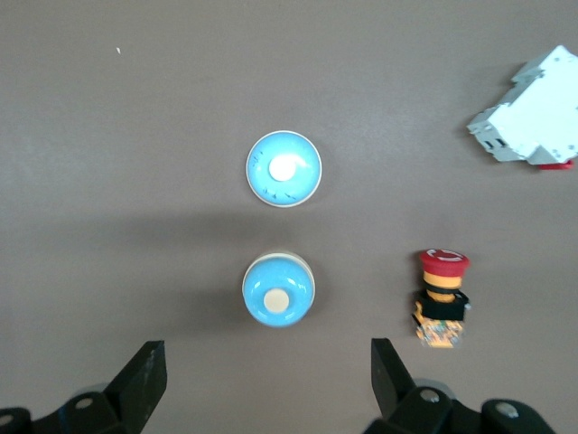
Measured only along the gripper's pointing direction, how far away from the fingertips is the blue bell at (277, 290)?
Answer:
Around 11.4cm to go.
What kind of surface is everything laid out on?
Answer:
Everything is on a plain, smooth grey surface.
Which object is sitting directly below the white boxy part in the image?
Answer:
the red-topped emergency stop button
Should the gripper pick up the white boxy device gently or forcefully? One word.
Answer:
Gently
